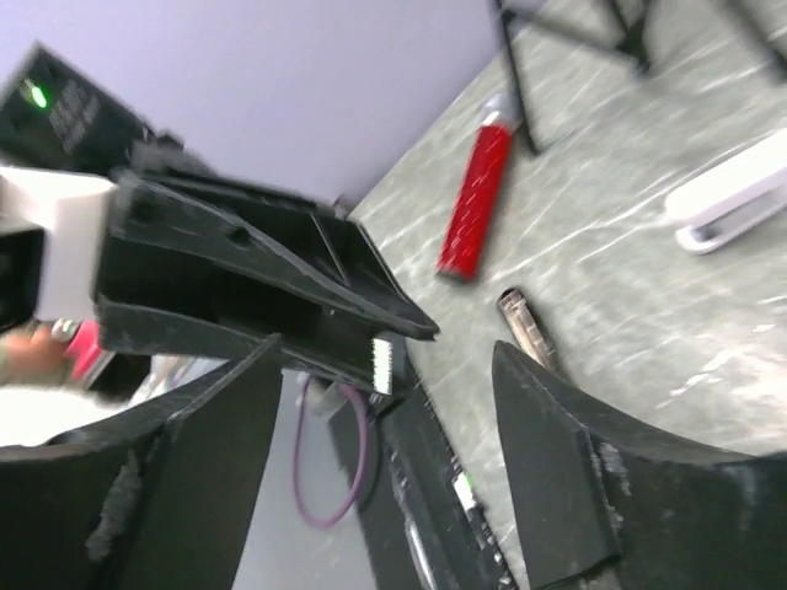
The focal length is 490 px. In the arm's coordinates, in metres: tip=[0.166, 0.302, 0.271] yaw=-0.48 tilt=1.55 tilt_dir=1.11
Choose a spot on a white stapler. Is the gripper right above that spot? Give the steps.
White stapler: at (735, 196)
Going straight down, the gripper lands at: (666, 512)
Offset right in the image ≈ 0.114 m
Offset up in the image ≈ 0.169 m
Image right, in the arm's axes = (cos(yaw), sin(yaw)) = (cos(-0.48), sin(-0.48)) = (0.887, -0.462)
Image up, in the arm's axes = (-sin(yaw), cos(yaw)) = (0.462, 0.887)
Move = offset right · image right + offset up · image up = 0.114 · (0.887, -0.462) + 0.169 · (0.462, 0.887) = (0.179, 0.097) m
Goal = tip + move = (0.166, 0.302) + (0.179, 0.097) = (0.345, 0.399) m
Length of the move = √(0.179² + 0.097²) = 0.204 m
Lined up (within 0.02 m)? 0.204 ≥ 0.02, so no
